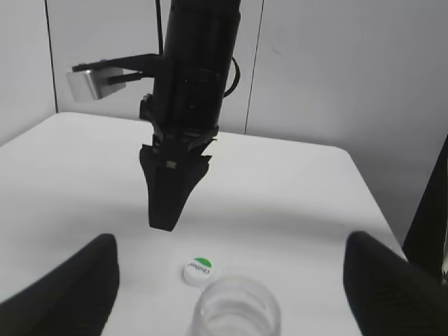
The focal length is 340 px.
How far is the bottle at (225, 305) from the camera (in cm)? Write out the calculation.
Physical size: about 7.8 cm
Endpoints: (196, 305), (278, 305)
Apparent size = 278 - 196 = 82 px
Depth = focal length * physical size / apparent size = 340 * 7.8 / 82 = 32.3 cm
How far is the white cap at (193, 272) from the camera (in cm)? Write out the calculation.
Physical size: about 3.1 cm
Endpoints: (183, 272), (213, 272)
Apparent size = 213 - 183 = 30 px
Depth = focal length * physical size / apparent size = 340 * 3.1 / 30 = 35.1 cm
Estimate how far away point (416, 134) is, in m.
0.711
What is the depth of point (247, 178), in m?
0.547
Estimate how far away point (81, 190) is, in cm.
48.1
